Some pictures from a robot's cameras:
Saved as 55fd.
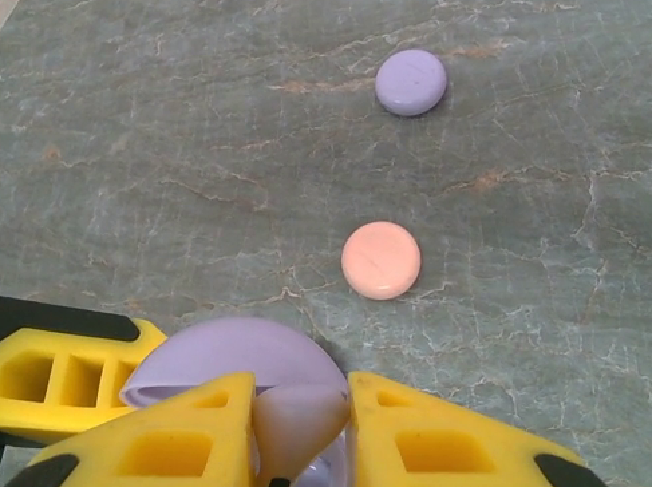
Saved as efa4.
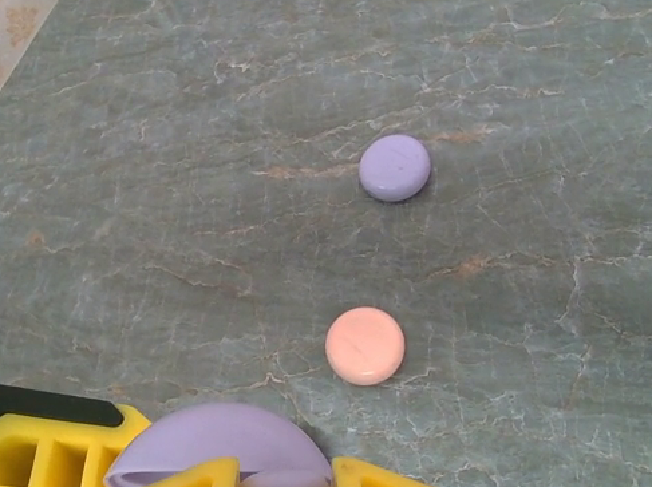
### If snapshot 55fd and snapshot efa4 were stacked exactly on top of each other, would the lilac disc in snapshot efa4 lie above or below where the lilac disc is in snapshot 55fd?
Below.

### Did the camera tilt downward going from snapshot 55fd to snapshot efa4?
No.

